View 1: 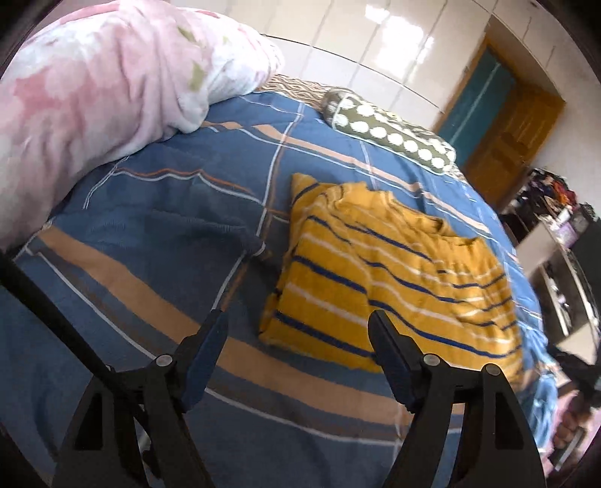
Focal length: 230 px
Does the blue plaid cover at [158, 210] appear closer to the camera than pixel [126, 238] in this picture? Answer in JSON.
{"answer": false}

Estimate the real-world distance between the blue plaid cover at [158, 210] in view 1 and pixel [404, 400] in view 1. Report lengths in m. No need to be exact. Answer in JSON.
{"answer_m": 0.24}

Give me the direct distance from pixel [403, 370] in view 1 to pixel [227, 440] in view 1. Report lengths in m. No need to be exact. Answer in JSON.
{"answer_m": 0.12}

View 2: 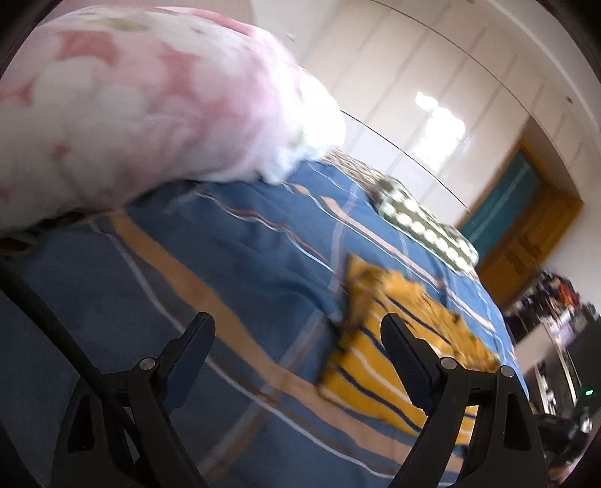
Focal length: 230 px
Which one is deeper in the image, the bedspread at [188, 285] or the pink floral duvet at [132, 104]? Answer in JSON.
{"answer": "bedspread"}

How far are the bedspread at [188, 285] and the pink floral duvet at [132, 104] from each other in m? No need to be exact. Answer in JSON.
{"answer_m": 0.15}

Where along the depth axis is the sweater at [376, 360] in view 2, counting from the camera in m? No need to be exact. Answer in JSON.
{"answer_m": 0.19}

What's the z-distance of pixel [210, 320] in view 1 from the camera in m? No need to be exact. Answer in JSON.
{"answer_m": 0.10}

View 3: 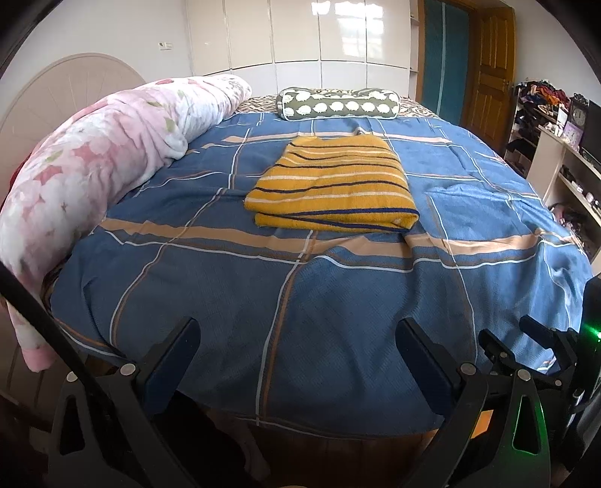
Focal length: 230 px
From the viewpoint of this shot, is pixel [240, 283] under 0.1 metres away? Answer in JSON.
{"answer": false}

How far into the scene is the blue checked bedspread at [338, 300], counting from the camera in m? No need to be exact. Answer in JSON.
{"answer_m": 0.20}

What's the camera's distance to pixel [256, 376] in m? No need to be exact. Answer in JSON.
{"answer_m": 0.17}

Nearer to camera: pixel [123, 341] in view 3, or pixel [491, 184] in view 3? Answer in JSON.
{"answer": "pixel [123, 341] in view 3"}

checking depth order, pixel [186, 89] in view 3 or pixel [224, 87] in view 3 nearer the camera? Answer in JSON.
{"answer": "pixel [186, 89] in view 3"}

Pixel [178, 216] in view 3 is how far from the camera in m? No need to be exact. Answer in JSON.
{"answer_m": 0.32}

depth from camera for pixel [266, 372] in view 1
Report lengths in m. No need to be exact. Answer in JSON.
{"answer_m": 0.15}

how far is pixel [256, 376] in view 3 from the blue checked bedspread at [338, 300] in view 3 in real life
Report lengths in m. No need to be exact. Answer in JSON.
{"answer_m": 0.10}

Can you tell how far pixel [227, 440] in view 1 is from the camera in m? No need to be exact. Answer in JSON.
{"answer_m": 0.10}

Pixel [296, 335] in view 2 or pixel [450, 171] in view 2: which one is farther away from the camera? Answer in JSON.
{"answer": "pixel [450, 171] in view 2"}

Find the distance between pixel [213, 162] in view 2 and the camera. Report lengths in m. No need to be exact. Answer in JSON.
{"answer_m": 0.25}

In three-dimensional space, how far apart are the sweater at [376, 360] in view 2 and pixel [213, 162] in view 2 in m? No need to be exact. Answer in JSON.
{"answer_m": 0.28}

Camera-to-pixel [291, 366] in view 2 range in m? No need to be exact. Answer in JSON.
{"answer_m": 0.17}

